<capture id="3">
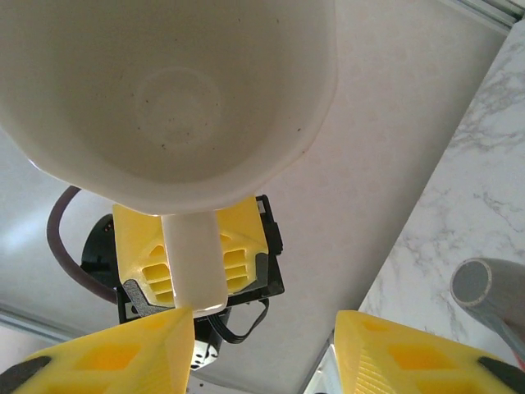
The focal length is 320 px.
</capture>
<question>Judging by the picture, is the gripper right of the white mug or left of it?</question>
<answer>Right.</answer>
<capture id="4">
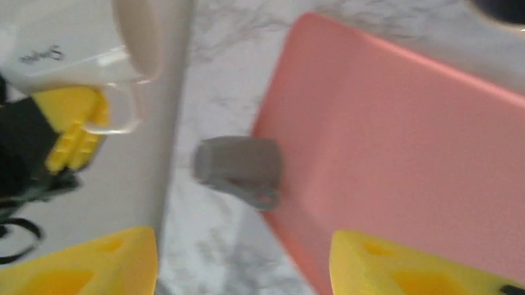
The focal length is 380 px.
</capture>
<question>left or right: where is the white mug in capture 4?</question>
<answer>Left.</answer>
